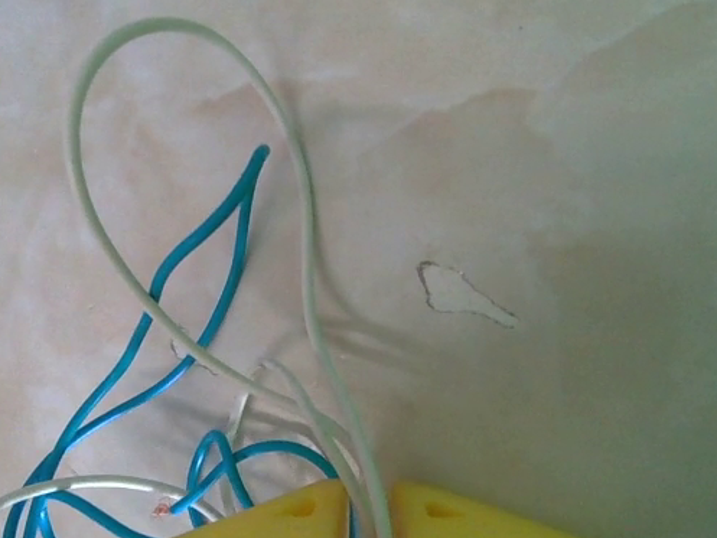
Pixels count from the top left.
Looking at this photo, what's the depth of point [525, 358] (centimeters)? 8.2
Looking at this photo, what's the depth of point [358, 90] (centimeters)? 9.1
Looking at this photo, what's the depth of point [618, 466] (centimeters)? 7.8
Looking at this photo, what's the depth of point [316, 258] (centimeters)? 9.5
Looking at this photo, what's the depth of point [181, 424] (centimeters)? 10.8
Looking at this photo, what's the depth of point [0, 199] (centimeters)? 12.5
